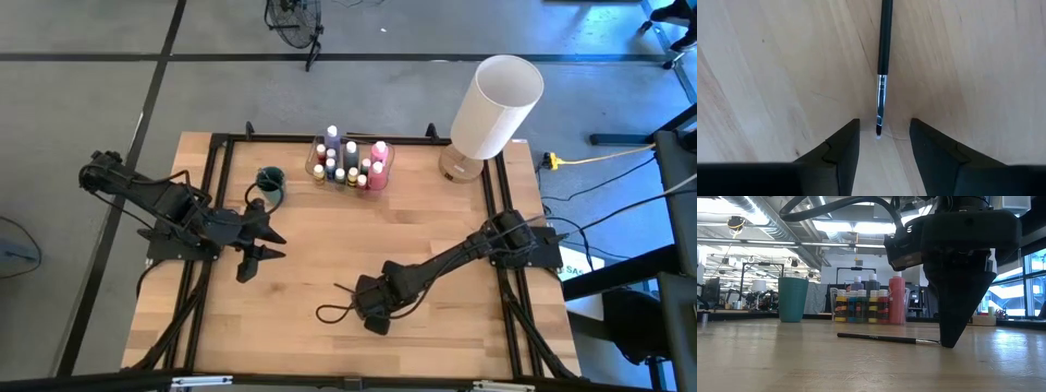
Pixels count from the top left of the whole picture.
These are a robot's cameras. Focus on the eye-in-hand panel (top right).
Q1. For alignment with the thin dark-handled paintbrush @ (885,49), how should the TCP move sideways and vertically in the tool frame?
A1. 0.004m left, 0.047m up

